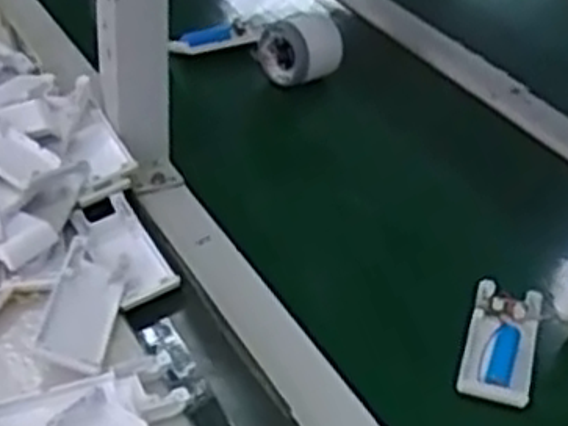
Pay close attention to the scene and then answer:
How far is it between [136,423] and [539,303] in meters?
0.265

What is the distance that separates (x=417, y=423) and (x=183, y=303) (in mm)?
156

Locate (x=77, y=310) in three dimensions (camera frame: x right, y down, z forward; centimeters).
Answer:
(-11.9, 5.6, 58.3)

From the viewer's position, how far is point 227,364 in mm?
558

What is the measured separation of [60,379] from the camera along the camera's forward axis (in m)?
0.535

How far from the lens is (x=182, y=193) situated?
72.1cm

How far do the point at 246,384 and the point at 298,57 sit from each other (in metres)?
0.401

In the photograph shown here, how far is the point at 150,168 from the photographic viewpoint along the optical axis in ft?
2.355

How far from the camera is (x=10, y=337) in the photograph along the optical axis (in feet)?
1.844

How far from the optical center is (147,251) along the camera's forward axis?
62.9cm

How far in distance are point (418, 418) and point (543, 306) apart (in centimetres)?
12.7

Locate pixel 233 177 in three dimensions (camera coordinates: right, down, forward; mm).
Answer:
(-40, -28, 807)

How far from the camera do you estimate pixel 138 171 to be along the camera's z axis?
2.293 feet

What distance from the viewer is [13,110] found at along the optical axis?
2.365ft

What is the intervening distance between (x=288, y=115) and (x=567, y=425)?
1.282 feet

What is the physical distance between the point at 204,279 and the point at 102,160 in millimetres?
116

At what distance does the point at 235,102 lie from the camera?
0.871m

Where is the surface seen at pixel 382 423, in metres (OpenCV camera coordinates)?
(0.053, 0.113, 0.546)
